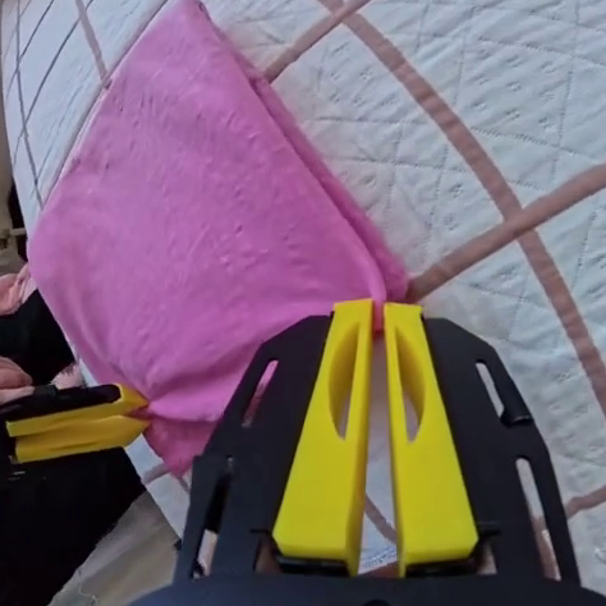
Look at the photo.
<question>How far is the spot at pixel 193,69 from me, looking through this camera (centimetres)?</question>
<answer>Roughly 22.0 centimetres</answer>
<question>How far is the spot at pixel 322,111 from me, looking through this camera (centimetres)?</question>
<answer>Roughly 20.9 centimetres</answer>
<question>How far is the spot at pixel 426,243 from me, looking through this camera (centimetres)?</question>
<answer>Roughly 18.7 centimetres</answer>
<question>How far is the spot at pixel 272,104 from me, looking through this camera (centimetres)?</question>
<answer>Roughly 21.7 centimetres</answer>
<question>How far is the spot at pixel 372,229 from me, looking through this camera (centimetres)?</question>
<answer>Roughly 19.8 centimetres</answer>
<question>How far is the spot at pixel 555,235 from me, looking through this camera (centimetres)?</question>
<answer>Roughly 15.2 centimetres</answer>
